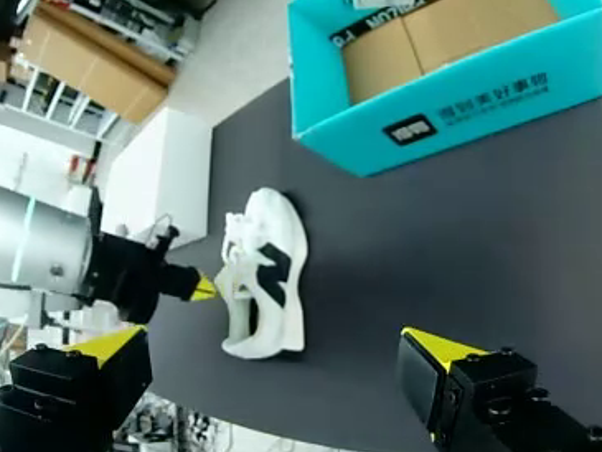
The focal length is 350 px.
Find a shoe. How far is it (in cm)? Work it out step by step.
Position in the image: (264, 243)
Endpoints: (258, 359), (264, 189)
Apparent span = sqrt((264 - 258)**2 + (359 - 189)**2) = 170 px
Actual span ~ 27.9 cm
Depth = focal length * actual span / apparent span = 350 * 27.9 / 170 = 57.4 cm
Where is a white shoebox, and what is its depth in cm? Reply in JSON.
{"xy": [162, 172], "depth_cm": 74.2}
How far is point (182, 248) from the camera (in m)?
0.860
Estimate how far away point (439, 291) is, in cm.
39.9
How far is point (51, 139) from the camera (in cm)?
435.7
